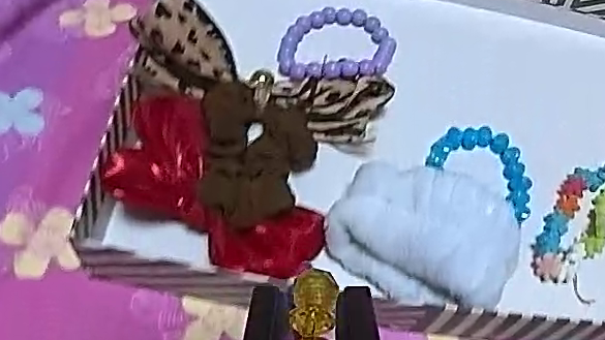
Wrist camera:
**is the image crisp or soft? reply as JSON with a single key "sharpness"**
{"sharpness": "soft"}

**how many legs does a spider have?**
Eight

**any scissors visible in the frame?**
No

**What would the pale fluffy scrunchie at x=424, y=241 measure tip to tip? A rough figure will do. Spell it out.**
three inches

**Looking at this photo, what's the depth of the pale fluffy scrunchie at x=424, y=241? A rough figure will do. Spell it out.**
ten inches

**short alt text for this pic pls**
Hair accessories and beaded bracelets in a box

